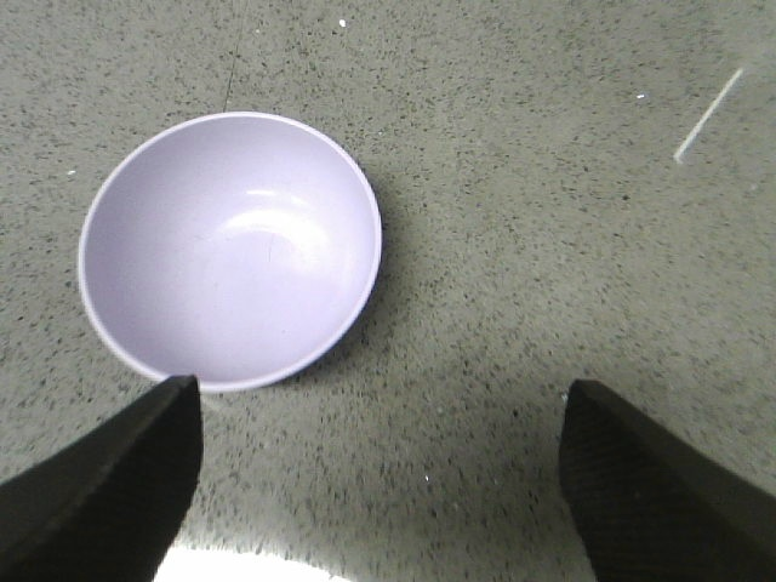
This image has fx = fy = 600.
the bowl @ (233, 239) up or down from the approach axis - Down.
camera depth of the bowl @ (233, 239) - 315 millimeters.
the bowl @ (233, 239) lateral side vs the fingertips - Left.
